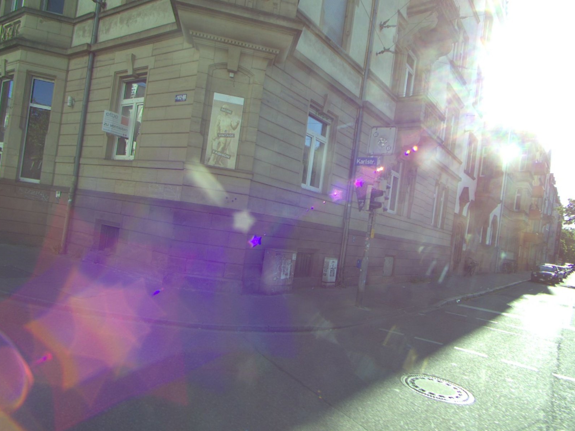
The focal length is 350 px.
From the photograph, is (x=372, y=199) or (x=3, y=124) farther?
(x=3, y=124)

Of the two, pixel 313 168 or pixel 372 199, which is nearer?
pixel 372 199

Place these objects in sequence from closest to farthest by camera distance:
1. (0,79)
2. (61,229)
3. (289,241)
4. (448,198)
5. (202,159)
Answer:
(202,159)
(289,241)
(61,229)
(0,79)
(448,198)

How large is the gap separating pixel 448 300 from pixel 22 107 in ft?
45.0

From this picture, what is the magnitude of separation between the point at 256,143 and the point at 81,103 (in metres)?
5.65

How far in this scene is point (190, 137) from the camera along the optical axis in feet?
24.3

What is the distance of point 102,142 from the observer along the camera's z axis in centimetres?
926

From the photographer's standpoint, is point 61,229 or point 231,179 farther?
point 61,229

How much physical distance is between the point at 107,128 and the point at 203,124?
338cm

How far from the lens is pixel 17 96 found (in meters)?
9.96

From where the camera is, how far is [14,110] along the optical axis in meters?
9.93

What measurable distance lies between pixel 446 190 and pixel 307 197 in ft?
41.4

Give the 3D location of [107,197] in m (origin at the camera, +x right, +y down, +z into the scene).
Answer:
(-4.46, -0.44, 8.80)

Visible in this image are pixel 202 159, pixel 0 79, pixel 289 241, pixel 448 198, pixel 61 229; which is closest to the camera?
pixel 202 159

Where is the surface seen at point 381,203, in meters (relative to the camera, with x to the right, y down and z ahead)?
(2.27, -0.27, 8.62)

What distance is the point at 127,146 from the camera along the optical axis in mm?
10981

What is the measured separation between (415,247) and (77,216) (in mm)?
12530

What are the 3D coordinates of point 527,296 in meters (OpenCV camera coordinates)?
(10.37, 3.36, 15.37)

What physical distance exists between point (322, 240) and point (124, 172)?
5.40 m

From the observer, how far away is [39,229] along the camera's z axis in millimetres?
10002

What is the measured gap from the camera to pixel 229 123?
301 inches

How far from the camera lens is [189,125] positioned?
763cm

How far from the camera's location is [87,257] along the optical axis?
8.33m
